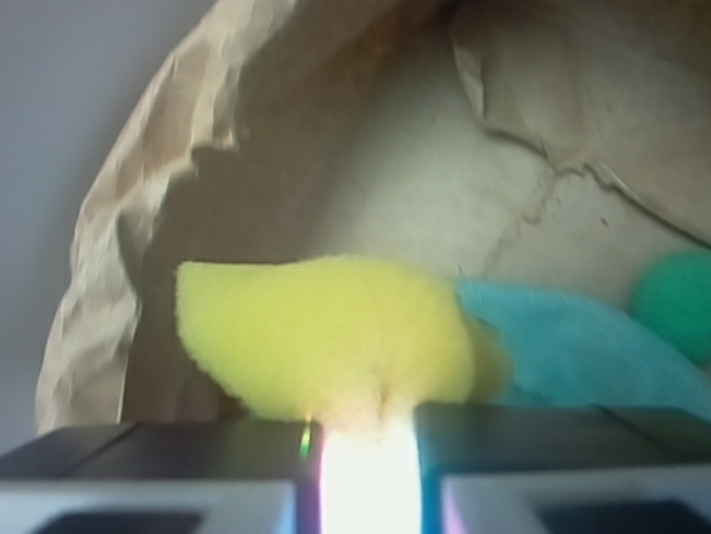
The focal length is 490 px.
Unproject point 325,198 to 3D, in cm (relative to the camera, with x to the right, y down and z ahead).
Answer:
(-1.4, -3.0, 21.9)

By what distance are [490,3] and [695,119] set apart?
95 mm

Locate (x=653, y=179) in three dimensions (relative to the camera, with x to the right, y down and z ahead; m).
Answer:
(0.119, -0.035, 0.192)

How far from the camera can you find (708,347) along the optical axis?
0.588 ft

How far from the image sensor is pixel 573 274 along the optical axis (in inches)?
7.88

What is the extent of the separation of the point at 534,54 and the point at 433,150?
0.06 meters

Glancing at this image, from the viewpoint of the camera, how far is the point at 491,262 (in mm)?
206

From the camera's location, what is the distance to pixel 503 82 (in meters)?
0.20

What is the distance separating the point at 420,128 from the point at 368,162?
0.03m

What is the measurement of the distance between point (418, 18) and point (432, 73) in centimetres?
2.3

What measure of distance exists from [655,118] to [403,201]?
0.11 m

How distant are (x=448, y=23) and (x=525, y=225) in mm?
91

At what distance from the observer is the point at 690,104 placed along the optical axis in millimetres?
188

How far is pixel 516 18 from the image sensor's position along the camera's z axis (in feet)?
0.66

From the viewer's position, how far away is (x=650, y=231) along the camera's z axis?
193 millimetres

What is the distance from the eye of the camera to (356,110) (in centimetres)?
21.1

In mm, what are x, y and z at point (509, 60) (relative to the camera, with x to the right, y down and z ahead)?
(63, -84, 199)

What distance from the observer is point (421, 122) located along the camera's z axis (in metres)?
0.21
